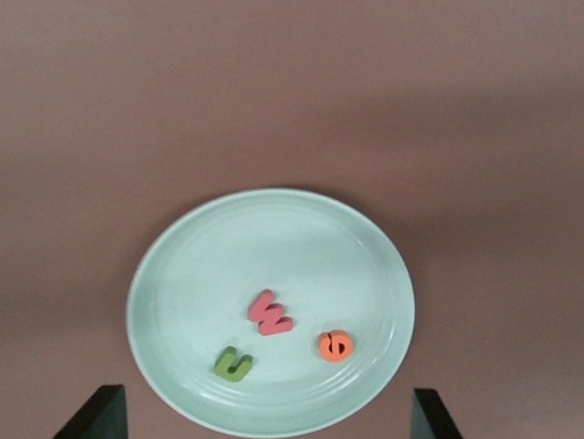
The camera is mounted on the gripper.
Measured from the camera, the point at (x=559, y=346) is 15.3 inches away.
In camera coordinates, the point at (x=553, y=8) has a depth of 11.8 inches.
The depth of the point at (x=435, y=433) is 4.7 inches.
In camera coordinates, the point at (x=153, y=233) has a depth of 13.2 inches.
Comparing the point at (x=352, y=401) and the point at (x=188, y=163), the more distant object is the point at (x=352, y=401).
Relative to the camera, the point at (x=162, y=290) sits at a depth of 13.4 inches.
